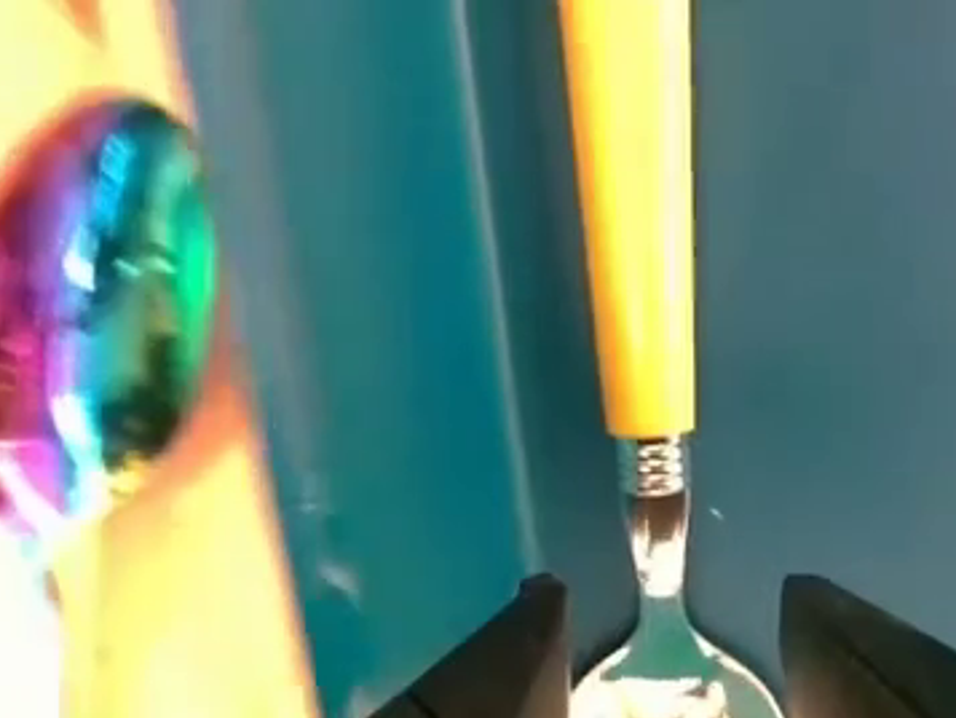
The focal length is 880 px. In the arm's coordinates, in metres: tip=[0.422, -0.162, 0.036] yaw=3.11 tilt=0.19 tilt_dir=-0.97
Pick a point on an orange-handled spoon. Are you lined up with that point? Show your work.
Orange-handled spoon: at (630, 218)
Going straight down, the gripper lands at: (700, 547)
Gap right in the image ≈ -0.011 m
Gap up in the image ≈ 0.051 m
Image right, in the arm's axes = (cos(yaw), sin(yaw)) = (cos(3.11), sin(3.11)) = (-1.000, 0.032)
Image up, in the arm's axes = (-sin(yaw), cos(yaw)) = (-0.032, -1.000)
Move = gap right × image right + gap up × image up = -0.011 × (-1.000, 0.032) + 0.051 × (-0.032, -1.000) = (0.009, -0.051) m
New position = tip + move = (0.422, -0.162) + (0.009, -0.051) = (0.431, -0.213) m
Distance to move = √(0.009² + (-0.051)²) = 0.052 m
Lined up (within 0.02 m)? 0.052 ≥ 0.02, so no
